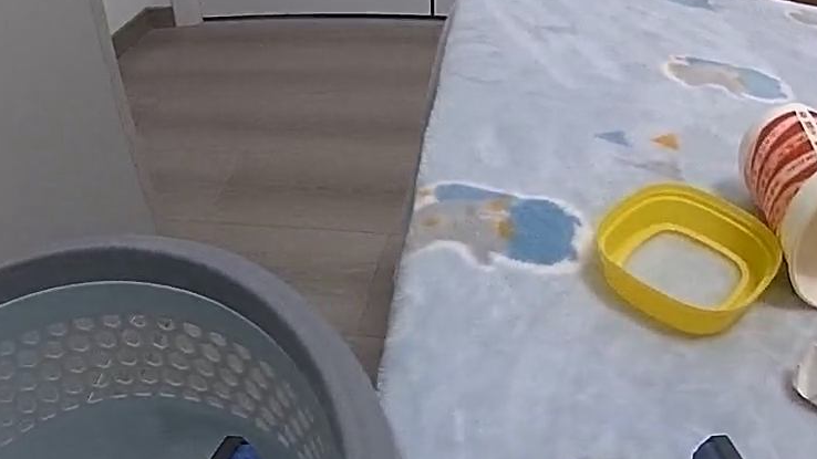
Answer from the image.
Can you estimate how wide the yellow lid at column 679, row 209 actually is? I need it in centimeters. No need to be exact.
7 cm

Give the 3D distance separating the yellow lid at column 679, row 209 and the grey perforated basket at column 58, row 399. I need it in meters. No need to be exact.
0.31 m

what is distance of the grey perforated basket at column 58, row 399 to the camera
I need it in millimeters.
291 mm

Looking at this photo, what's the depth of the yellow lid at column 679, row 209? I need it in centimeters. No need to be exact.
30 cm

